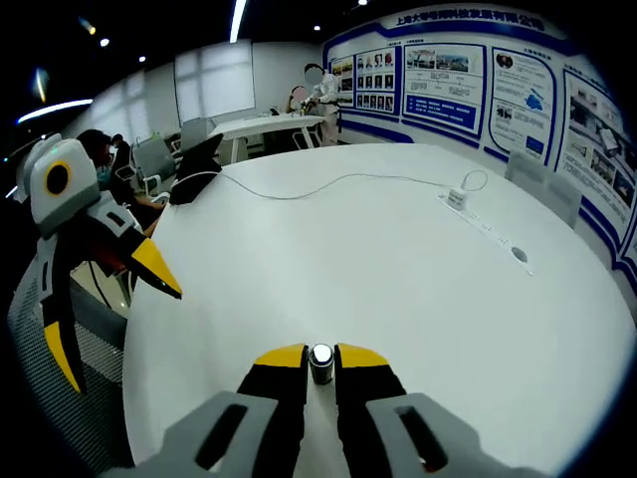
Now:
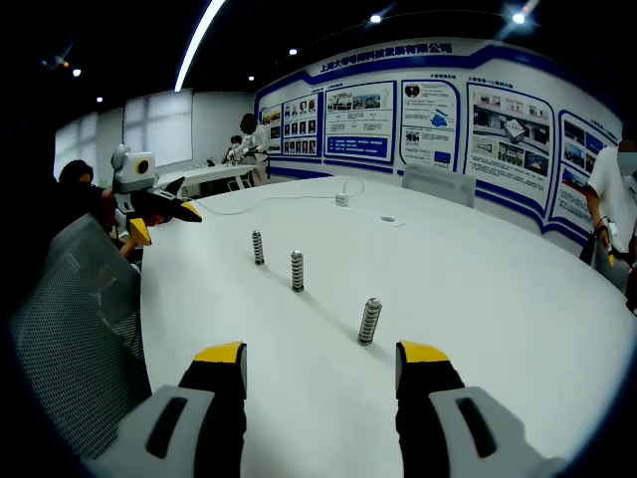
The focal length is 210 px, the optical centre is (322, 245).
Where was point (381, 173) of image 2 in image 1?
[467, 146]
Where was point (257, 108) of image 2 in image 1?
[326, 58]
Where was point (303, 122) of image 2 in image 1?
[378, 76]
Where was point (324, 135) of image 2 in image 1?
[403, 93]
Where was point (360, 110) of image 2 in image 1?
[445, 71]
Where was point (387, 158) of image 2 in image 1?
[474, 131]
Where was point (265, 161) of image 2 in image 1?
[336, 114]
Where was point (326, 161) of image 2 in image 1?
[405, 121]
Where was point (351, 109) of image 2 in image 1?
[435, 68]
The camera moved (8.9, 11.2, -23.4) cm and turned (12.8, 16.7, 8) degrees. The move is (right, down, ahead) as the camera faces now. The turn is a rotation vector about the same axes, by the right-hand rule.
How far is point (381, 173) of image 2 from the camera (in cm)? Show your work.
In image 1: (467, 146)
Lens distortion: too large to triangulate
Depth by eye ≈ 244.0 cm
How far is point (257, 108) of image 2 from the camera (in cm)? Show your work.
In image 1: (326, 58)
Lens distortion: too large to triangulate
Depth by eye ≈ 401.2 cm
